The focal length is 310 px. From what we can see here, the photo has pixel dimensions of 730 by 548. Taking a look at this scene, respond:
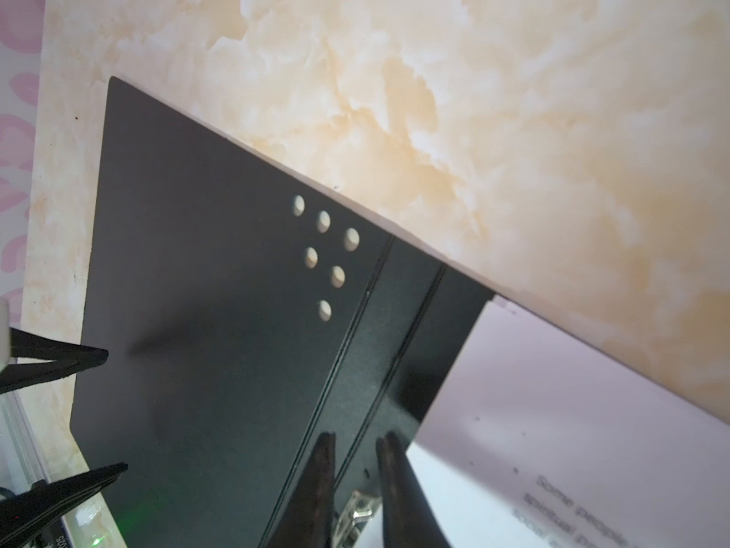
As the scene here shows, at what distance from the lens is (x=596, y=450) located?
0.270ft

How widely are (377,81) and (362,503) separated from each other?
0.147 metres

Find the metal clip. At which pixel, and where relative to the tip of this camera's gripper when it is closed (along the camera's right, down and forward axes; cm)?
[358,509], offset (0.2, 3.6, 2.6)

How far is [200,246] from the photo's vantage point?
16.4 centimetres

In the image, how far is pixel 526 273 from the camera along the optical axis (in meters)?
0.089

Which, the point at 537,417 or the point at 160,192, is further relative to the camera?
the point at 160,192

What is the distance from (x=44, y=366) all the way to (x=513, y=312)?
0.282m

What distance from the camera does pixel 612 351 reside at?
0.263 feet

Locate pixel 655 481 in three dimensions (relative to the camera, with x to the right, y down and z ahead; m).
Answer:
(0.071, 0.047, 0.077)

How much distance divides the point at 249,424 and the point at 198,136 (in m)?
0.142

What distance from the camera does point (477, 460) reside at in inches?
3.82

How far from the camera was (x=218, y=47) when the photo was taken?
0.149 metres

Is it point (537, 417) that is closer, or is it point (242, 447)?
point (537, 417)

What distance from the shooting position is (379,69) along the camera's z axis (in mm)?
107

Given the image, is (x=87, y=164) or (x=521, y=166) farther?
(x=87, y=164)

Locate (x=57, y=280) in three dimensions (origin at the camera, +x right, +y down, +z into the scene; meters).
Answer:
(-0.301, 0.005, 0.288)

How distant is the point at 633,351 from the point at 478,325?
3.6 centimetres

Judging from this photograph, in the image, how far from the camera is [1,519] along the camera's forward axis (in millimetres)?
132
